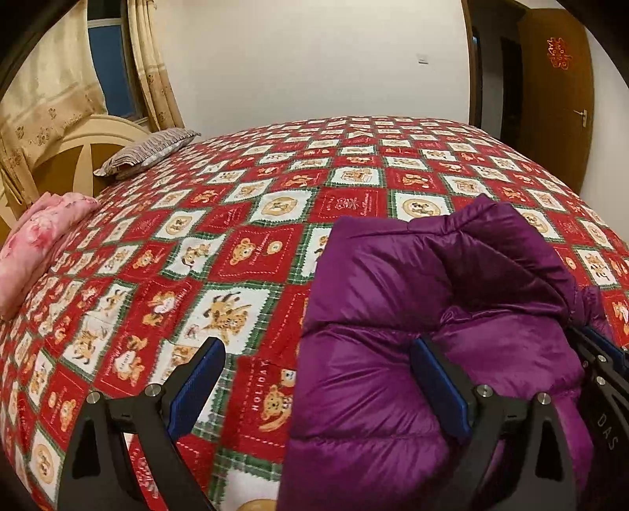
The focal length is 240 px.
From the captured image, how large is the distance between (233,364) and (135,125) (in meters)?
1.725

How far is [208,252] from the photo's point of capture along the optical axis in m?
0.274

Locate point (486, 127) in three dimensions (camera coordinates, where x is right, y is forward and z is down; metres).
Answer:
(2.553, 2.466, -2.151)

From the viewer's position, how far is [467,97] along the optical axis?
52.50 inches

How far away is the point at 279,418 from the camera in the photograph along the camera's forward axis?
0.132 meters

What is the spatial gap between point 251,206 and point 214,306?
0.577 feet

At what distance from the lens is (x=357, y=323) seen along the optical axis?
110mm

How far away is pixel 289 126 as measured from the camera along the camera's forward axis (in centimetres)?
91.2

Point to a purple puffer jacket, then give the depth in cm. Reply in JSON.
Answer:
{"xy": [412, 315], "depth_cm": 11.5}

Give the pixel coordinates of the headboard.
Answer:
(74, 146)

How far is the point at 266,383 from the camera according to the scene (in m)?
0.151

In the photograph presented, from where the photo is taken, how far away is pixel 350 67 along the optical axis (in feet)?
4.127

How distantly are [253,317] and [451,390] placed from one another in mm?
161

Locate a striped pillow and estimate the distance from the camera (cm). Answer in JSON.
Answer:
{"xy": [145, 151], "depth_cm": 85.7}

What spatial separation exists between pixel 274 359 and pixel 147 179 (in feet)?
2.960

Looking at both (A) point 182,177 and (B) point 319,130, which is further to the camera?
(B) point 319,130

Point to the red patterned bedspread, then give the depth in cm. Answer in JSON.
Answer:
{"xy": [255, 220], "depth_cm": 30.3}

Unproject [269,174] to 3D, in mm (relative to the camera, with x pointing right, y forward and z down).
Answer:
(-91, 439, -186)

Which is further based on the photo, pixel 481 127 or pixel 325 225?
pixel 481 127

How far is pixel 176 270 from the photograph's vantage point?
25.8cm

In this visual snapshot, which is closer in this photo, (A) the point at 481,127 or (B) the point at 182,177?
(B) the point at 182,177

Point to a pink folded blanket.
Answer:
(35, 244)
